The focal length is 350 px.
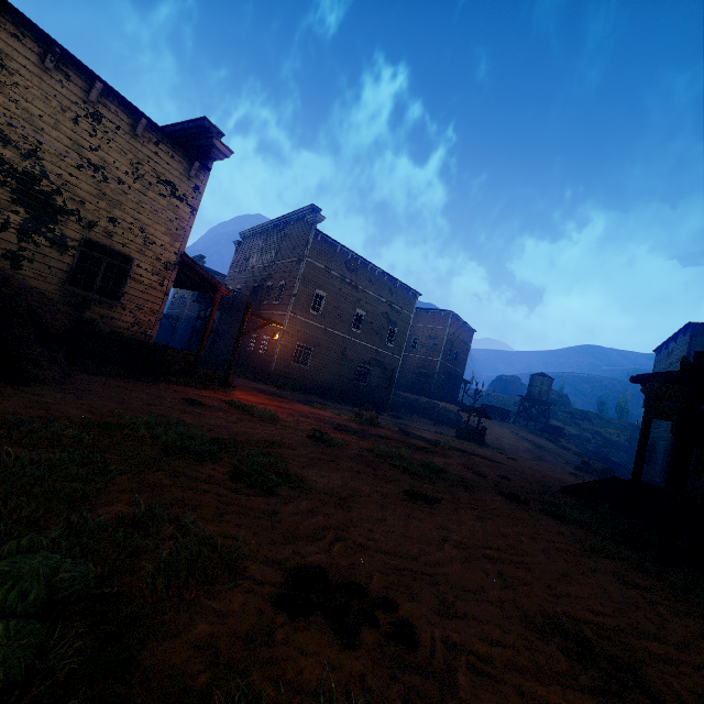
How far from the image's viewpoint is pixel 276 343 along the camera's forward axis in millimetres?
23625

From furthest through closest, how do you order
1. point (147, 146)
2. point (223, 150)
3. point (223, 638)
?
point (223, 150) → point (147, 146) → point (223, 638)

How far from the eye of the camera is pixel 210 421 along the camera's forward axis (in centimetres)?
688

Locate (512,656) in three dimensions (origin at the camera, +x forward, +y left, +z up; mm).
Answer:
(2174, -988, -1878)

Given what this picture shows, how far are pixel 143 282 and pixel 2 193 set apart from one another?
3.58 metres

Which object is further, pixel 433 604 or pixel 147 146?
pixel 147 146

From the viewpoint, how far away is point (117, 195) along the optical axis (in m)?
9.88

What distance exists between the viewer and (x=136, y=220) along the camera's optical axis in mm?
10438

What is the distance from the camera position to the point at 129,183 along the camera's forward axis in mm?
10062

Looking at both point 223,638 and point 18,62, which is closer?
point 223,638

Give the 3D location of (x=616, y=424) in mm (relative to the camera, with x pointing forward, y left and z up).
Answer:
(51594, -38776, -10561)

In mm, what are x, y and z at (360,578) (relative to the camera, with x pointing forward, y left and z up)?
(2721, -64, -1747)

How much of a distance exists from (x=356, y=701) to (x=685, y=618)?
3693 millimetres

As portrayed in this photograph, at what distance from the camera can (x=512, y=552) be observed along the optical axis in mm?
4004

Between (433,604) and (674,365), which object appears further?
(674,365)

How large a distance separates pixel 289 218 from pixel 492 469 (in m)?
22.9

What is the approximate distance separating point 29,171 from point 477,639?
12.0 m

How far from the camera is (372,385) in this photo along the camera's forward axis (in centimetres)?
2936

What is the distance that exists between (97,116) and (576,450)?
43.5 meters

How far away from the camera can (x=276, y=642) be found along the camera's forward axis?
181 cm

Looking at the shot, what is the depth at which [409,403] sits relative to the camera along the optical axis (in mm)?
36656

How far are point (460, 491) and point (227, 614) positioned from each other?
5.79 meters

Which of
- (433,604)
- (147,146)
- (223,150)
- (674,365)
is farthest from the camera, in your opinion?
(674,365)
